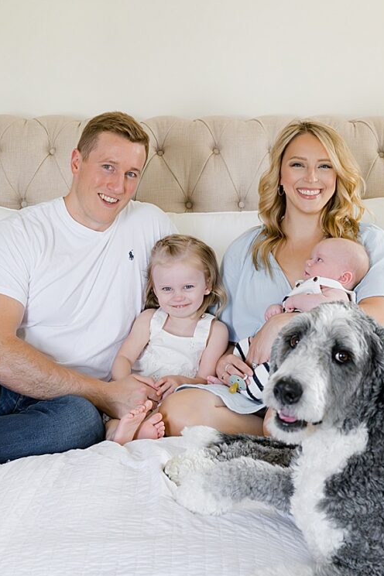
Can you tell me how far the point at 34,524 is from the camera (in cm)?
126

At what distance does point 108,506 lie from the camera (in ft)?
4.29

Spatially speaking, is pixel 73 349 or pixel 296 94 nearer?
pixel 73 349

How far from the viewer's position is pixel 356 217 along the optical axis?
2.15m

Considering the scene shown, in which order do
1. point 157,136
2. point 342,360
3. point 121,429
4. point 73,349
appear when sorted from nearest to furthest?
1. point 342,360
2. point 121,429
3. point 73,349
4. point 157,136

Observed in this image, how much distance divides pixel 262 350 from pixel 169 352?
0.36m

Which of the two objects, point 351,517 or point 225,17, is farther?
point 225,17

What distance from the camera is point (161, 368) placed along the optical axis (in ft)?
6.95

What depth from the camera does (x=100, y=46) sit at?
285 centimetres

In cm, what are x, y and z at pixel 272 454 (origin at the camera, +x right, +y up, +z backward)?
(19, -39, -156)

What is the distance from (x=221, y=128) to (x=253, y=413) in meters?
1.21

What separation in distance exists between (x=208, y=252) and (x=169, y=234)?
16 cm

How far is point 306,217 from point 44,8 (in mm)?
1526

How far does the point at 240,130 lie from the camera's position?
2.61 metres

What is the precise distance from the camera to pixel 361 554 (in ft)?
3.61

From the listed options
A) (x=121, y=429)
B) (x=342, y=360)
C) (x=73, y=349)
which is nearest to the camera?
(x=342, y=360)

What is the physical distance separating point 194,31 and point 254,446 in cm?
190

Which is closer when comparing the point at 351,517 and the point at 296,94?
the point at 351,517

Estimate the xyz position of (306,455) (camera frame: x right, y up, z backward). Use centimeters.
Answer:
(20, -30, -118)

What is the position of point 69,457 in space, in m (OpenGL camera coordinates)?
(-0.28, -0.39, -1.54)

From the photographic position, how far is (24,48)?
287 centimetres

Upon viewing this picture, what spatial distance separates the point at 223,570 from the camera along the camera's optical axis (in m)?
1.10

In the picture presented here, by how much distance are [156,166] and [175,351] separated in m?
0.86
